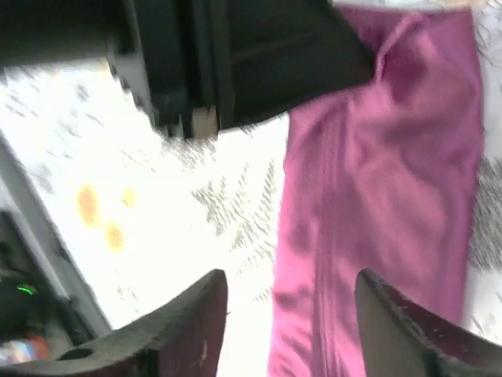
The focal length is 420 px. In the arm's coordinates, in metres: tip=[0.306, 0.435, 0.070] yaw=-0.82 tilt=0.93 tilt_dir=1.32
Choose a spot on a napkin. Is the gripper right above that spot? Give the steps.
Napkin: at (390, 184)
Spot straight below the gripper: (364, 251)
Offset right in the picture ≈ 0.012 m
Offset up in the picture ≈ 0.032 m
Picture right, in the arm's axes = (cos(yaw), sin(yaw)) = (cos(-0.82), sin(-0.82)) = (0.682, -0.731)
Picture up, in the arm's axes = (-sin(yaw), cos(yaw)) = (0.731, 0.682)
Move = offset right · picture right + offset up · picture up = 0.012 · (0.682, -0.731) + 0.032 · (0.731, 0.682) = (0.032, 0.013) m
Target = tip + move = (0.306, 0.435) + (0.032, 0.013) = (0.338, 0.448) m
Length of the move = √(0.032² + 0.013²) = 0.035 m
Lined up (within 0.02 m)? 0.035 ≥ 0.02, so no
